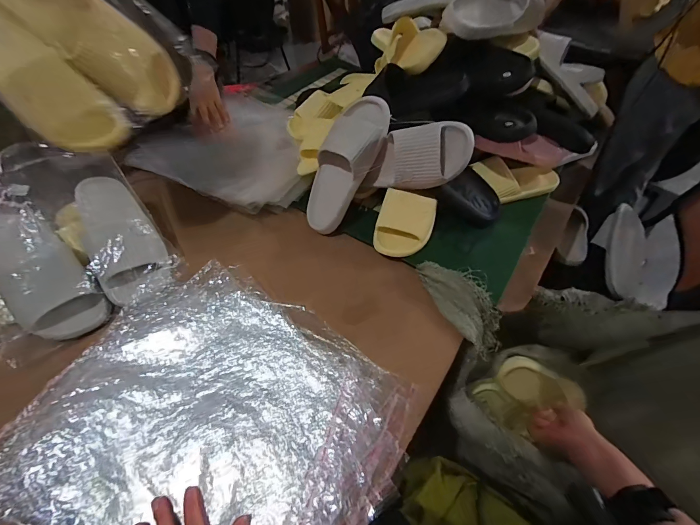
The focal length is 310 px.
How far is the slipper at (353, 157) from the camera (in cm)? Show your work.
Edge pixels: (382, 98), (310, 226)
Real span across the line of sight: about 28.1 cm
Apparent span = sqrt((382 - 310)^2 + (226 - 98)^2) = 147 px
Depth = focal length * real span / apparent span = 310 * 28.1 / 147 = 59.3 cm
